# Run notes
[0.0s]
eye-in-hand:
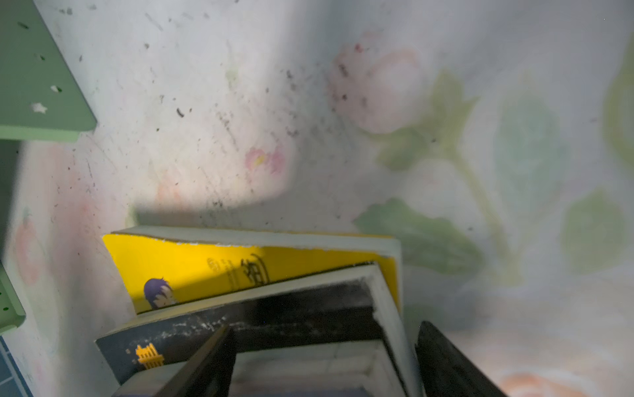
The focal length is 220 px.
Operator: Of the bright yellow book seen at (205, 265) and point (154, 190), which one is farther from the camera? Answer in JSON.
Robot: {"estimate": "point (154, 190)"}
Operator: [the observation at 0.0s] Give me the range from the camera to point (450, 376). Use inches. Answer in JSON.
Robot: {"estimate_in": 2.7}
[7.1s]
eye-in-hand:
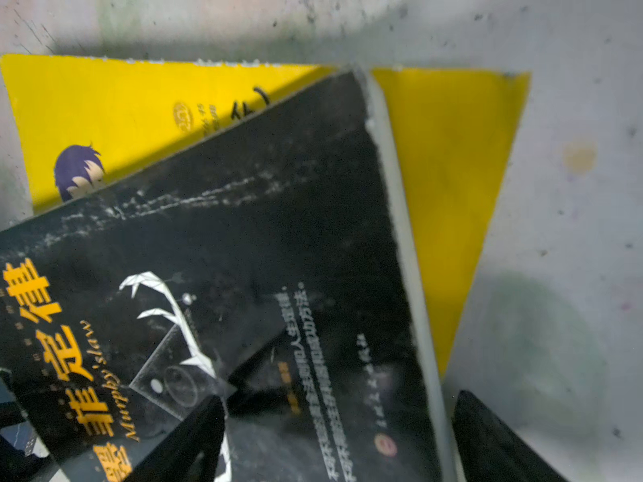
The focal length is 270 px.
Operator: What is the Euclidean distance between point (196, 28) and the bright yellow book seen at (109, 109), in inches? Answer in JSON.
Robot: {"estimate_in": 1.8}
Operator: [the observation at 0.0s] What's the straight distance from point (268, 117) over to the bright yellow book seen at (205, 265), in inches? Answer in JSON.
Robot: {"estimate_in": 3.2}
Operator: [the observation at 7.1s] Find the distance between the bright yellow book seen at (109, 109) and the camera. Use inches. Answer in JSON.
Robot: {"estimate_in": 4.5}
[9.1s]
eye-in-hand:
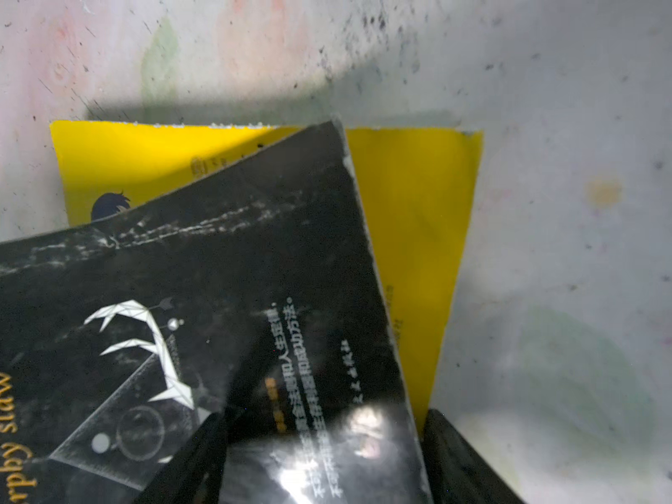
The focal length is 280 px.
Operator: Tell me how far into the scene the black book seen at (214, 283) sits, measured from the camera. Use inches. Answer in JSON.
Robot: {"estimate_in": 3.3}
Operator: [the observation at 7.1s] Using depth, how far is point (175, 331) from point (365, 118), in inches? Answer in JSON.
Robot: {"estimate_in": 3.7}
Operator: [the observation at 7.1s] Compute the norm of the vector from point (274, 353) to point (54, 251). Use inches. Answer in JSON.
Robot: {"estimate_in": 4.0}
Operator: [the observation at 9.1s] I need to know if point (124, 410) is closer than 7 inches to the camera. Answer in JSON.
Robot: {"estimate": true}
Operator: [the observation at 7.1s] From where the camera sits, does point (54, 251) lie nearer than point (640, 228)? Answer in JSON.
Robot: {"estimate": false}
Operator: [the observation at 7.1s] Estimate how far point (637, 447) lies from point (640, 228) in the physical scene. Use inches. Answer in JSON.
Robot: {"estimate_in": 2.5}
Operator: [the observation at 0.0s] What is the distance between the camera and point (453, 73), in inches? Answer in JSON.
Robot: {"estimate_in": 3.2}
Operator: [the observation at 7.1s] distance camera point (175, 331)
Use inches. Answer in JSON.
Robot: {"estimate_in": 4.0}
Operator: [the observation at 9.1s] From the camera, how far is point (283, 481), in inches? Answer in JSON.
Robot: {"estimate_in": 3.2}
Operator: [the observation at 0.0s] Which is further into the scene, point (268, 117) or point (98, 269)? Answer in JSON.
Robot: {"estimate": "point (98, 269)"}
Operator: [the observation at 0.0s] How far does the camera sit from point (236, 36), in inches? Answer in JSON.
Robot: {"estimate_in": 4.6}
